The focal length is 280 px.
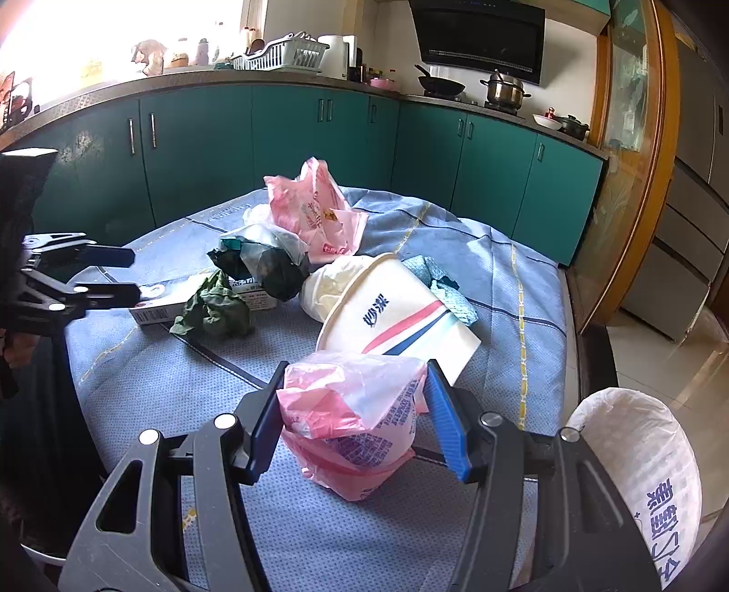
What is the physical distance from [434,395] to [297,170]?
1.055 metres

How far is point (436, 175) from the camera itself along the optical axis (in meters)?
1.538

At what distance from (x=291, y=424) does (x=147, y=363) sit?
161 mm

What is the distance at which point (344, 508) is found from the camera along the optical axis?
0.112 metres

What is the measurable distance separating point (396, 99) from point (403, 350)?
5.514 ft

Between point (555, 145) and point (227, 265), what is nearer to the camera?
point (227, 265)

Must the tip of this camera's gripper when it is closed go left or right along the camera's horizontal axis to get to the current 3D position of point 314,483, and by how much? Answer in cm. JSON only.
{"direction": "left", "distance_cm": 2.6}

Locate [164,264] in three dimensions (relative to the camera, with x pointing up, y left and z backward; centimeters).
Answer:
(3.7, 23.3, -27.2)

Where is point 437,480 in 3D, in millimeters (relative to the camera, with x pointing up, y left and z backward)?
(-102, -42, -126)

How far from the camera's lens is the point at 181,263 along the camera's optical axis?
0.276 metres

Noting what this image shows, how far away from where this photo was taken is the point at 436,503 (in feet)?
0.377

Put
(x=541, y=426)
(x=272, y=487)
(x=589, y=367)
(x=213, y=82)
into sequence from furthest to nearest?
(x=589, y=367) > (x=213, y=82) > (x=541, y=426) > (x=272, y=487)

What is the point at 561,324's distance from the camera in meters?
0.243

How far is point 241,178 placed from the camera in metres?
0.774

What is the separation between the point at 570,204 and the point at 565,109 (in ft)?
2.589

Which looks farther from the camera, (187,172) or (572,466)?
(187,172)

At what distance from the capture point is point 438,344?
0.151 meters

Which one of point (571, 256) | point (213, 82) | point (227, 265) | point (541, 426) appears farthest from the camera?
point (571, 256)

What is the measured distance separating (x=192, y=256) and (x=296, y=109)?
2.698 ft

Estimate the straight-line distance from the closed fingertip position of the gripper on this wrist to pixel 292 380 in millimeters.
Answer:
40

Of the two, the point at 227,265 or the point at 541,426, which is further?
the point at 227,265

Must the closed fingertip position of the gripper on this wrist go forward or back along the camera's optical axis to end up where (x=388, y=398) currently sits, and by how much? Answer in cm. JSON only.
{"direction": "back", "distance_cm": 3.7}

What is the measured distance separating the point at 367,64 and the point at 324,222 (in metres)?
2.320

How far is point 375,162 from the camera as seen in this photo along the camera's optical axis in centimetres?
145.0

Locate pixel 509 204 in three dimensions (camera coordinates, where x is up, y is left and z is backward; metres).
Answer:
(0.522, -0.855, -1.393)

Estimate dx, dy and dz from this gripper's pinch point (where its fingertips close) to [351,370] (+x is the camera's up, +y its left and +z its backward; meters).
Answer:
(0.009, 0.005, 0.030)

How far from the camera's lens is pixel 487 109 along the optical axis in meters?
1.177
